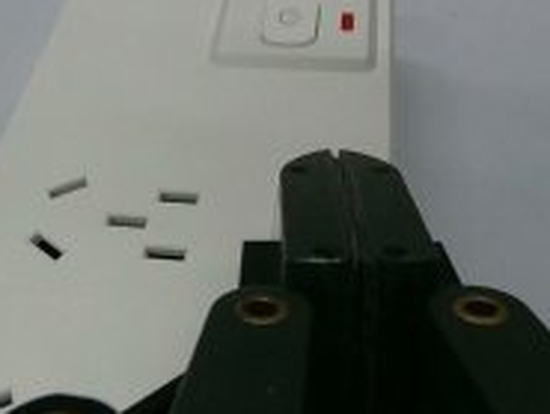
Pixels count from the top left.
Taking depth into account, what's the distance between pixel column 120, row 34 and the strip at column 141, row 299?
about 0.072m

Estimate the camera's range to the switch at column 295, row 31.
about 0.150m

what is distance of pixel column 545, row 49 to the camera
about 0.178m

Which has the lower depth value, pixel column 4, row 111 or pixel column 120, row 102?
pixel column 120, row 102

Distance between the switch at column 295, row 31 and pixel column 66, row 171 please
about 0.061m

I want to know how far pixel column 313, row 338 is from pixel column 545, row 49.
about 0.141m

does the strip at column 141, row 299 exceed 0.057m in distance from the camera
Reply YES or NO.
YES

